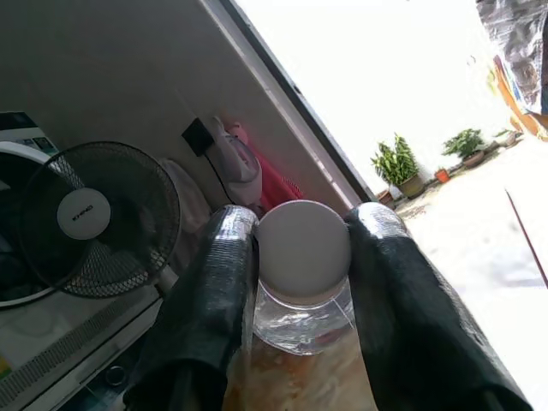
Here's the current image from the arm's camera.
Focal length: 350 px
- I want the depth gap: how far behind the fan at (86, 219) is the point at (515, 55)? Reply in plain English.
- The point at (515, 55) sits 6.8 inches further back.
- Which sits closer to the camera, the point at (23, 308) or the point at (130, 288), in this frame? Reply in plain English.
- the point at (130, 288)
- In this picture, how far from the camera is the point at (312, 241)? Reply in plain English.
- Depth: 3.7 inches.
